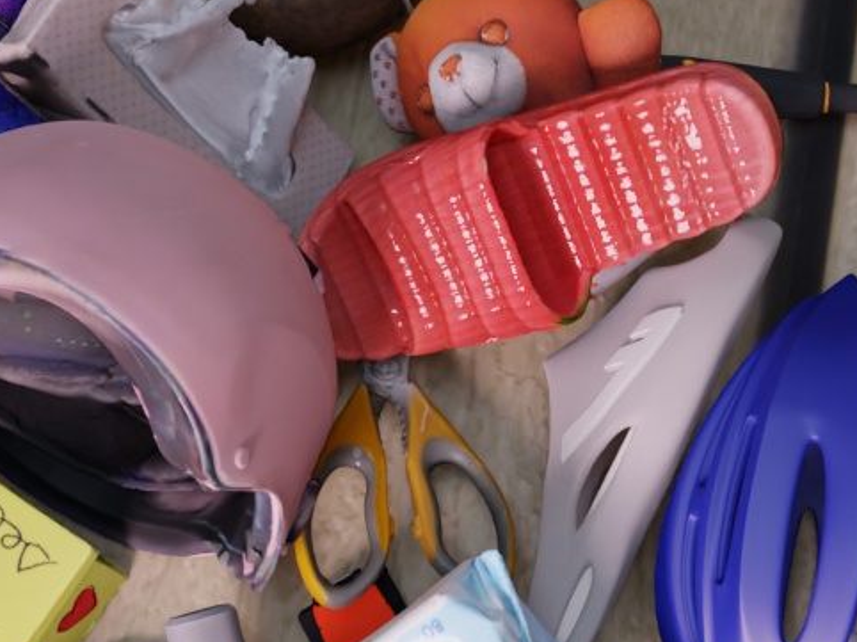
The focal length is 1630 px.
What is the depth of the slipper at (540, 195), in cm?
75.3
